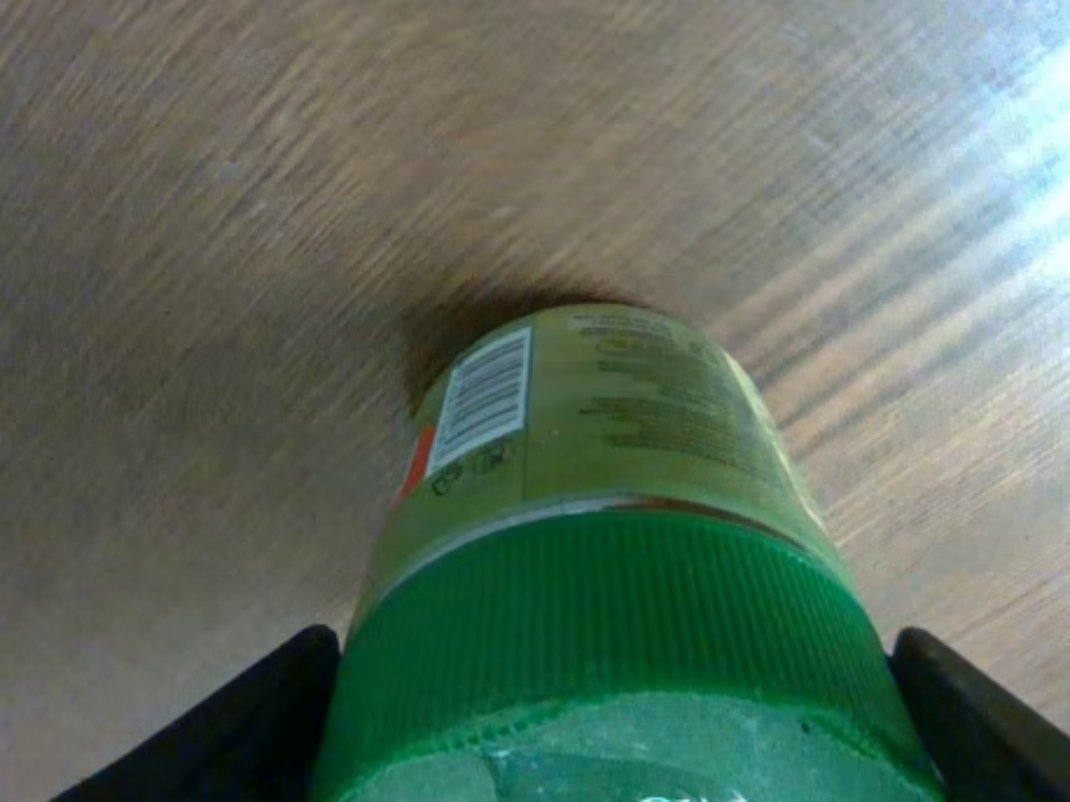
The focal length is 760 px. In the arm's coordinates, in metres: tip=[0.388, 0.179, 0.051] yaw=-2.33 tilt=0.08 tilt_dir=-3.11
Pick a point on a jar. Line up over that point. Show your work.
Jar: pixel (594, 431)
Going straight down, the gripper lands at: (591, 432)
Gap right in the image ~ -0.001 m
Gap up in the image ~ 0.028 m
Image right, in the arm's axes = (cos(yaw), sin(yaw)) = (cos(-2.33), sin(-2.33)) = (-0.688, -0.725)
Image up, in the arm's axes = (-sin(yaw), cos(yaw)) = (0.725, -0.688)
Move = gap right * image right + gap up * image up = -0.001 * (-0.688, -0.725) + 0.028 * (0.725, -0.688) = (0.021, -0.019) m
New position = tip + move = (0.388, 0.179) + (0.021, -0.019) = (0.409, 0.160) m
Length of the move = sqrt(0.021**2 + (-0.019)**2) = 0.028 m
Lined up already (within 0.02 m)? 0.028 >= 0.02, so no
